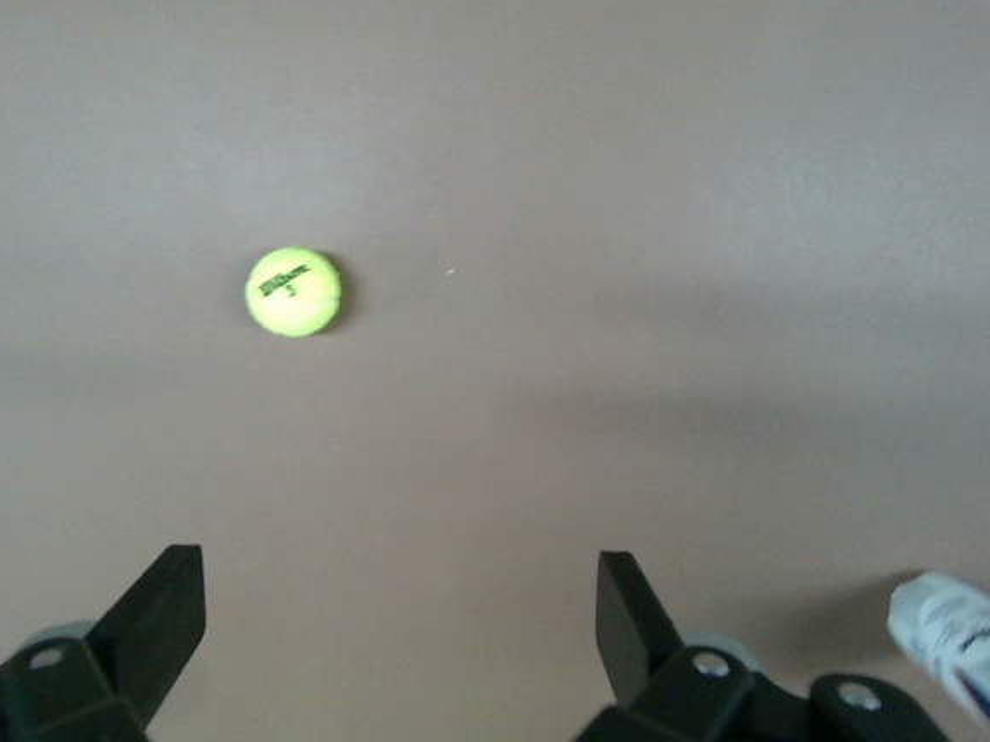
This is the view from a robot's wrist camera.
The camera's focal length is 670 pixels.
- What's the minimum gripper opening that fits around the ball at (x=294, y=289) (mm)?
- About 71 mm across.
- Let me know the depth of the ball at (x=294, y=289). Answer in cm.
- I'd estimate 49.1 cm.
